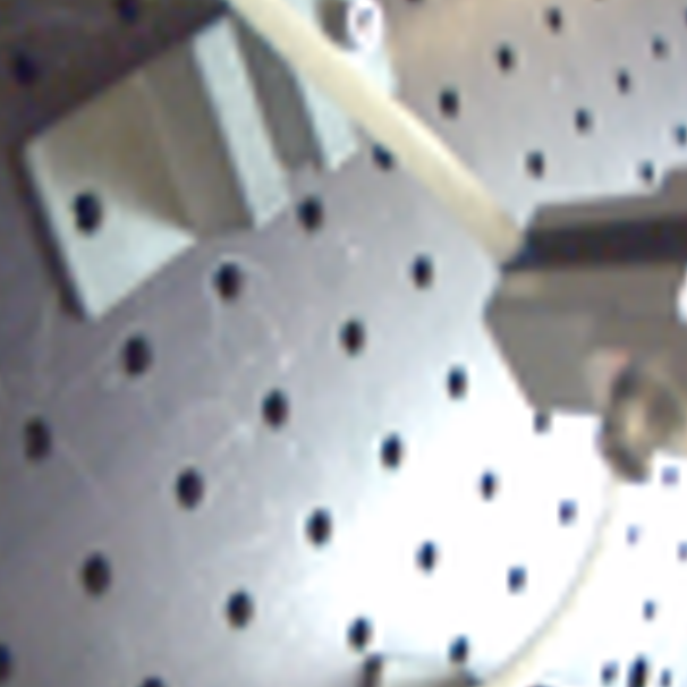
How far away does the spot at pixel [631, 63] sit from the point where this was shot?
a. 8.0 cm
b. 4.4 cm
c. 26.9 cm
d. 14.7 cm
c
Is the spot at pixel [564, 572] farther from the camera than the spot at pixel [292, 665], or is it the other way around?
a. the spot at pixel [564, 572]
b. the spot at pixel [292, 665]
a
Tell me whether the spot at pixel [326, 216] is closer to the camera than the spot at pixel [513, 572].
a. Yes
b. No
a
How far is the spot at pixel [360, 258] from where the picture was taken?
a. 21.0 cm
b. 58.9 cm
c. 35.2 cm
a
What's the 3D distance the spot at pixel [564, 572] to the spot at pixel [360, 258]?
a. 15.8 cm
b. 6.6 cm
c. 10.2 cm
c
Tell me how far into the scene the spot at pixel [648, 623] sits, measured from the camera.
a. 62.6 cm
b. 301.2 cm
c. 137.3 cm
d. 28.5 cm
d
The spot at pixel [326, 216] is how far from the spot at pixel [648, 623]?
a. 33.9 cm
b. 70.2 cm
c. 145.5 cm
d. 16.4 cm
d
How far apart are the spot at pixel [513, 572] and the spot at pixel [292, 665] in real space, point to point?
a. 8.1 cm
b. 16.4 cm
a
